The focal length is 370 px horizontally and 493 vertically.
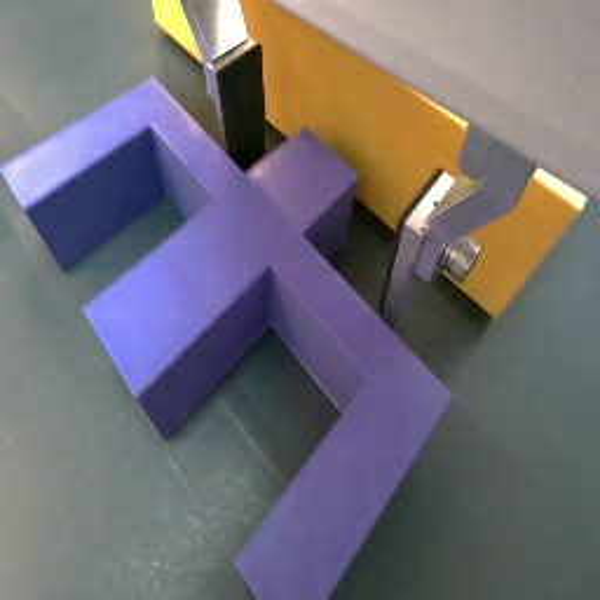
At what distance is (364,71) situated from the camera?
13.8 cm

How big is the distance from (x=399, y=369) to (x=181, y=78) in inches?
7.07

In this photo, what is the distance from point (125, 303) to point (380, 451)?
84mm

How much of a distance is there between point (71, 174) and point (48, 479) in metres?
0.08

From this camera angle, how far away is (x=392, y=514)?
0.400 feet

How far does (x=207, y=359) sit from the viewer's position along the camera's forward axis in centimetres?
12.3

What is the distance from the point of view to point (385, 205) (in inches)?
6.40

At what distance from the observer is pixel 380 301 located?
5.78 inches

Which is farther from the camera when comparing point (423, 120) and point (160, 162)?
point (160, 162)

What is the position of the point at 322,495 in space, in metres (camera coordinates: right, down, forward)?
(0.007, 0.038, 0.095)

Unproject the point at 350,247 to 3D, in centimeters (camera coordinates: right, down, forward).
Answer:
(2.6, -1.8, 16.7)

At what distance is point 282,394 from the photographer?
13.7 cm

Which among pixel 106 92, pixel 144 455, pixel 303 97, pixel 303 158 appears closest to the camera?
pixel 144 455

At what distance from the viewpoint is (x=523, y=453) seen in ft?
0.43

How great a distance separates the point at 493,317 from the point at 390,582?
9.2cm

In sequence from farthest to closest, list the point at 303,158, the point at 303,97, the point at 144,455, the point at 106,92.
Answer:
the point at 106,92
the point at 303,97
the point at 303,158
the point at 144,455

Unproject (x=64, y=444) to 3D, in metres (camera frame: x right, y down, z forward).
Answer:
(-0.080, 0.038, 0.126)

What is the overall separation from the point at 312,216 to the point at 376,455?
6.6 centimetres

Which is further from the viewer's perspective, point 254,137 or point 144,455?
point 254,137

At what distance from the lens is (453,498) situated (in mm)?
125

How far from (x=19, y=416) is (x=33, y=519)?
29 mm

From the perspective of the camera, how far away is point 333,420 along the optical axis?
0.13 metres

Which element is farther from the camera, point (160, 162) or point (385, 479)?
point (160, 162)
